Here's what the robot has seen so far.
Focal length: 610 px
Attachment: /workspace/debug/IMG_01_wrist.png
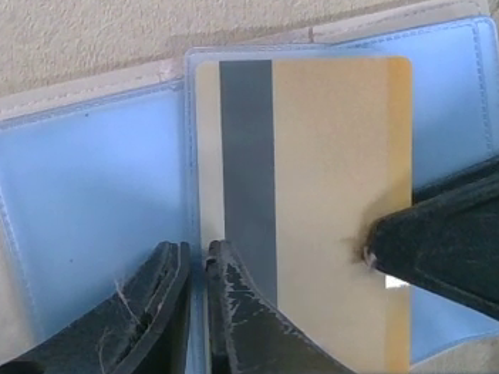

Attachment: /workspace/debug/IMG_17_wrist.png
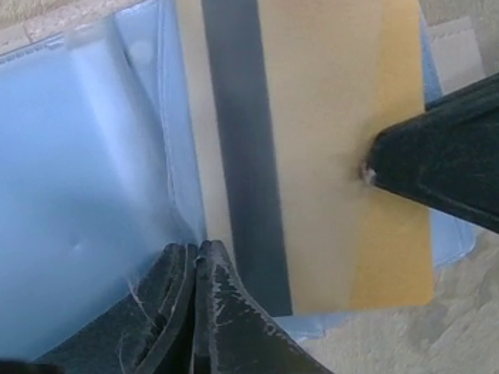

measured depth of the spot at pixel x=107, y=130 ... 0.140 meters
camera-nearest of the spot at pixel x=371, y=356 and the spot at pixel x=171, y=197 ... the spot at pixel x=171, y=197
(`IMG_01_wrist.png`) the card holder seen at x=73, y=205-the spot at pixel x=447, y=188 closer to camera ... the card holder seen at x=73, y=205
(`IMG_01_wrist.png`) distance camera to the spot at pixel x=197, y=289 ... 0.154 meters
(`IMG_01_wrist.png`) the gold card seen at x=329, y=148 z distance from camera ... 0.154 meters
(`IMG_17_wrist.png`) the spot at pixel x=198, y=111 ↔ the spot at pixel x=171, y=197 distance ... 0.022 meters
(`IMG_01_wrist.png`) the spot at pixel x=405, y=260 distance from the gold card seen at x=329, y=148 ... 0.033 meters
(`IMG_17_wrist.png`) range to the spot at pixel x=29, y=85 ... 0.133 meters
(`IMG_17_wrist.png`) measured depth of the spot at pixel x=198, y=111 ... 0.141 meters
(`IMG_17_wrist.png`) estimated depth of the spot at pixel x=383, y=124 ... 0.142 meters
